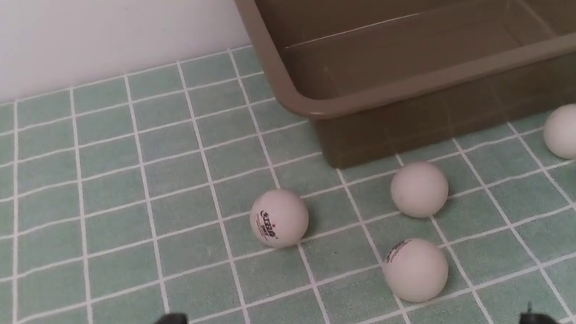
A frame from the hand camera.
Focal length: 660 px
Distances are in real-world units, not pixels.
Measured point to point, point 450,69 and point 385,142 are 8.0 centimetres apart.
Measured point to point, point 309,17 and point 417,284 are 30.2 centimetres apart.
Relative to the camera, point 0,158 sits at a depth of 55.5 centimetres.
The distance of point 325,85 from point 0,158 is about 27.3 centimetres.
